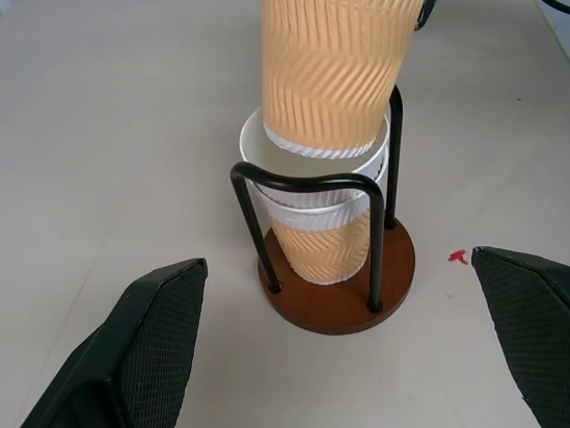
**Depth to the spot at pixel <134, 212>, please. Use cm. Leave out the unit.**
32.5

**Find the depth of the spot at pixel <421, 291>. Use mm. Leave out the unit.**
255

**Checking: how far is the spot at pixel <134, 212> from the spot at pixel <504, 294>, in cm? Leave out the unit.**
29.0

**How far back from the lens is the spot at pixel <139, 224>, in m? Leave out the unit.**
0.317

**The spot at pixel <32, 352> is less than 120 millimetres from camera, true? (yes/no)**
no

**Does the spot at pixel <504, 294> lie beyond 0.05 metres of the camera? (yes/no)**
yes

